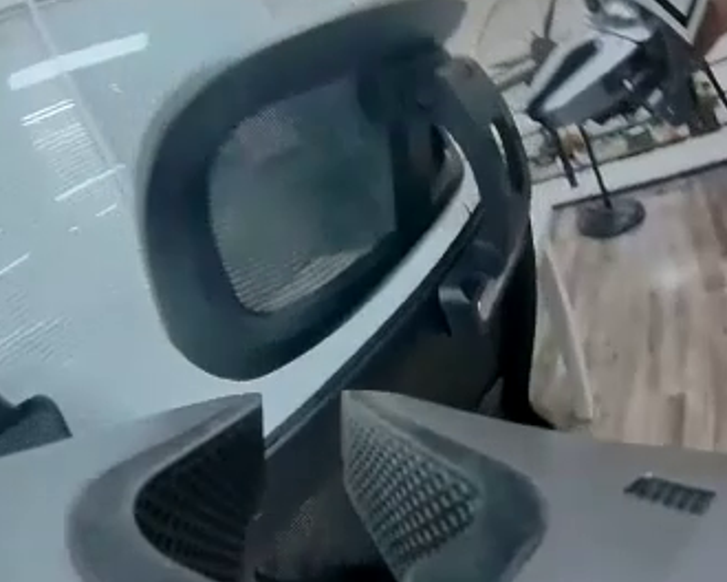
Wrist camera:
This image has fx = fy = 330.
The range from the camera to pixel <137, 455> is 2.6 inches.
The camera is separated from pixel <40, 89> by 26.4 inches.
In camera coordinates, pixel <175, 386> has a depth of 40.4 inches.
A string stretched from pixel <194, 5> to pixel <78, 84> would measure 27.0 inches.
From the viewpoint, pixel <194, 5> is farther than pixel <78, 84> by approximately 10.4 inches.
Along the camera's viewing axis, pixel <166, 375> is 39.7 inches out.
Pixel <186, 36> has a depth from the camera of 40.0 inches.
